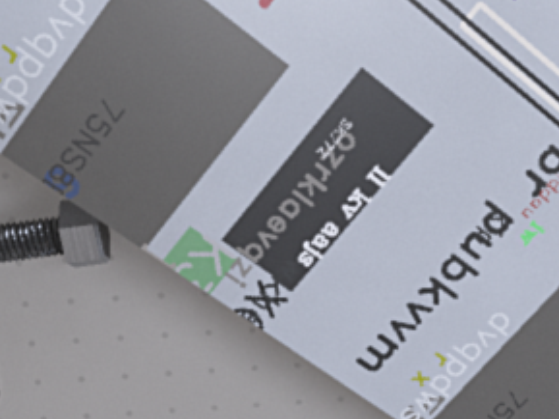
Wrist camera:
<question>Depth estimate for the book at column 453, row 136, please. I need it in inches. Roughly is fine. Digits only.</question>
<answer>9</answer>
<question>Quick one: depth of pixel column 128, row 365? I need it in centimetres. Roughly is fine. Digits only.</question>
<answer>26</answer>
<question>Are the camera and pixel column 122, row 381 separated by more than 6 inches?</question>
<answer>Yes</answer>
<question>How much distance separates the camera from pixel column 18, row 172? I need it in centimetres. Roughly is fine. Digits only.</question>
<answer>24</answer>
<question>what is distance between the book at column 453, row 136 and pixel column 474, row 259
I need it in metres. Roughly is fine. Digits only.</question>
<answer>0.03</answer>
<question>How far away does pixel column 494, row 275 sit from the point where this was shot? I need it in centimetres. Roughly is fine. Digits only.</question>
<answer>23</answer>
